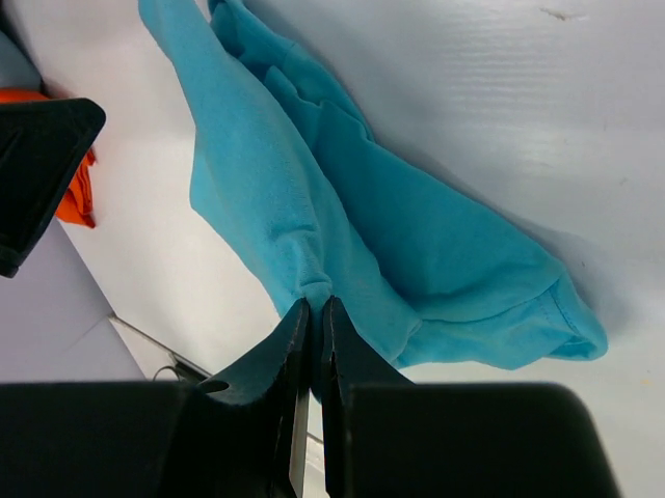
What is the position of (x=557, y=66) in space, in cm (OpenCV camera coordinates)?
(8.4, -7.0, 15.3)

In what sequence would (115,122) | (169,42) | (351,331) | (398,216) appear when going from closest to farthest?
(351,331) → (169,42) → (398,216) → (115,122)

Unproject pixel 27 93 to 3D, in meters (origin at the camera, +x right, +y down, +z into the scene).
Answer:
(-0.279, -0.144, 0.369)

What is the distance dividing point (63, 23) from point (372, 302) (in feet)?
1.06

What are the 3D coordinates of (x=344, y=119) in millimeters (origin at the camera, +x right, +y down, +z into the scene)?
(5, -67, 207)

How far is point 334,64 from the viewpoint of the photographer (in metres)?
0.20

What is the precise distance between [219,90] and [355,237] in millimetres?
95

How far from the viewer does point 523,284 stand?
0.19m

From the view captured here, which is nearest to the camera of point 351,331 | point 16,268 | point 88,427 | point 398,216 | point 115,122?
point 88,427

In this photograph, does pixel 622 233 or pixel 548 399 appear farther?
pixel 622 233

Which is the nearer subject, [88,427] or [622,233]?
[88,427]

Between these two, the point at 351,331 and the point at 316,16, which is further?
the point at 316,16

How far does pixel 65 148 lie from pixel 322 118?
118mm

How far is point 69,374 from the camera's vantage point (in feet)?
2.40

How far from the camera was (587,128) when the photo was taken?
15.8 centimetres

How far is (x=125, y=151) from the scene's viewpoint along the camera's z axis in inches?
14.73

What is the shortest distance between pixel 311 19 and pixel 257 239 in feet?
0.39

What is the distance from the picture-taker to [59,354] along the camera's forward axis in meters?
0.71

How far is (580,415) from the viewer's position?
1.30 inches

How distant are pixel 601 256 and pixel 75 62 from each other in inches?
15.86

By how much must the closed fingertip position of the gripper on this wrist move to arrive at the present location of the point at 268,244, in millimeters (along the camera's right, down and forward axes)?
(-19, -22, 2)

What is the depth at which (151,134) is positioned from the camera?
0.33 meters

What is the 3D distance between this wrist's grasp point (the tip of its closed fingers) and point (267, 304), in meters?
0.24

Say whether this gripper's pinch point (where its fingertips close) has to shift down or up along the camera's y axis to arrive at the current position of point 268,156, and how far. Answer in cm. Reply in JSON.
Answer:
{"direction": "up", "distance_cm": 5.7}

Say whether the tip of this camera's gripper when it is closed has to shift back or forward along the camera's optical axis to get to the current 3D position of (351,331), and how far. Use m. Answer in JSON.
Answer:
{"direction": "back", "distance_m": 0.042}

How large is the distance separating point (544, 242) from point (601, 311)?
45 mm

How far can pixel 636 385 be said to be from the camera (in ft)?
0.68
